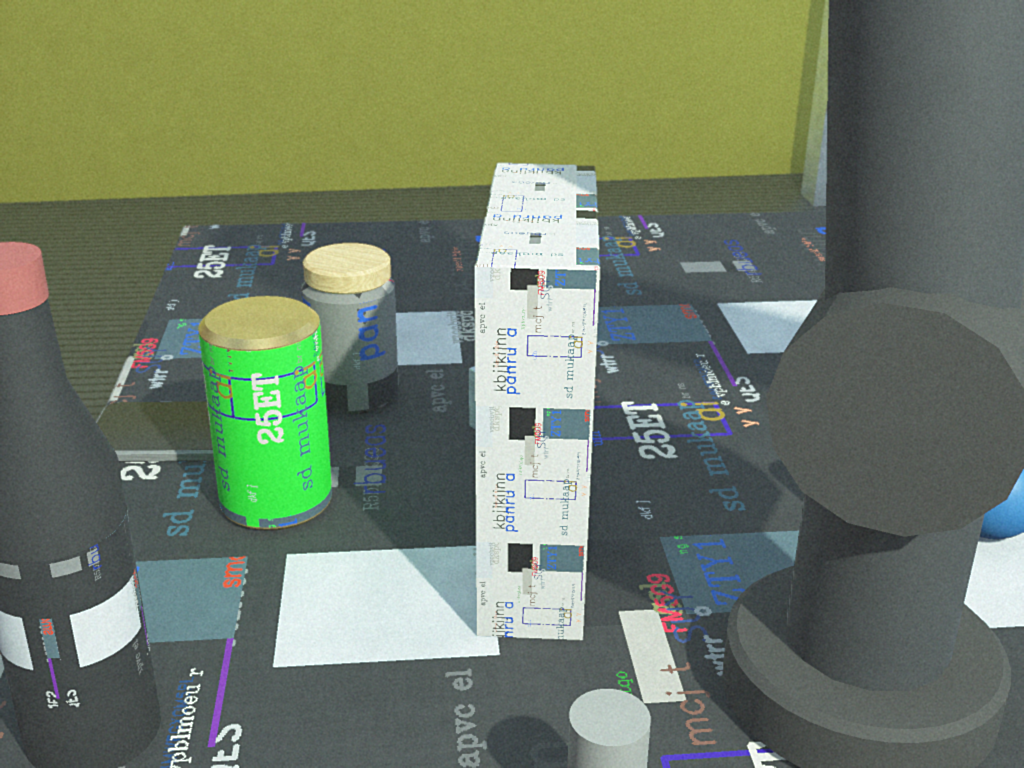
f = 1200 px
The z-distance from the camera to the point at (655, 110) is 375.2 cm.
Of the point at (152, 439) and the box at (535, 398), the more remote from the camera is the point at (152, 439).
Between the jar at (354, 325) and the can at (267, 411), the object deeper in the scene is the jar.
